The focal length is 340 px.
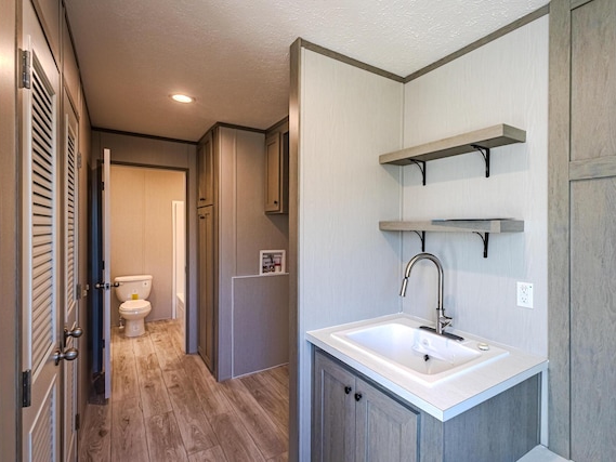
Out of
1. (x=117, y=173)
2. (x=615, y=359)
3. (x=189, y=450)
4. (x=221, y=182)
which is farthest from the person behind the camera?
(x=117, y=173)

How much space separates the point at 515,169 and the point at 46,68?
1.88m

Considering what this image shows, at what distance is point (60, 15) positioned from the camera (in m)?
1.44

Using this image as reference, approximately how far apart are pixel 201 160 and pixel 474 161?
2.80 metres

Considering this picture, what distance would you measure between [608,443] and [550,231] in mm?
799

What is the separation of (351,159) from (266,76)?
818mm

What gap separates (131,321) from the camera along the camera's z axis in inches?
173

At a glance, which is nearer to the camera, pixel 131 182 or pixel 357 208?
pixel 357 208

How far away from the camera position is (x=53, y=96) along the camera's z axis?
4.31ft

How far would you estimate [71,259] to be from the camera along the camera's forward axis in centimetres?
187

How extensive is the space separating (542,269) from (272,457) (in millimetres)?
1891

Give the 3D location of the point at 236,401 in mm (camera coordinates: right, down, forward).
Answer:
(-578, 1399, 2792)

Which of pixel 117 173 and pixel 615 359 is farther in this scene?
pixel 117 173

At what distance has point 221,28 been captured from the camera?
165 centimetres

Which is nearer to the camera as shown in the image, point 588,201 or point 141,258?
point 588,201

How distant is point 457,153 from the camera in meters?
1.69

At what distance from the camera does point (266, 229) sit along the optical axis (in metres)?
3.37

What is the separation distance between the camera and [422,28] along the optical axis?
158 centimetres

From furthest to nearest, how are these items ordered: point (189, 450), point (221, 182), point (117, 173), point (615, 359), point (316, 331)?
point (117, 173) → point (221, 182) → point (189, 450) → point (316, 331) → point (615, 359)

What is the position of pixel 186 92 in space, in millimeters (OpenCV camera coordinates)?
(-852, -980, 2435)

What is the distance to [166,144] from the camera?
3.65m

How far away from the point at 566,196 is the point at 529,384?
773mm

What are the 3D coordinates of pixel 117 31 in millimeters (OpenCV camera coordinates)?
(-929, -975, 1702)
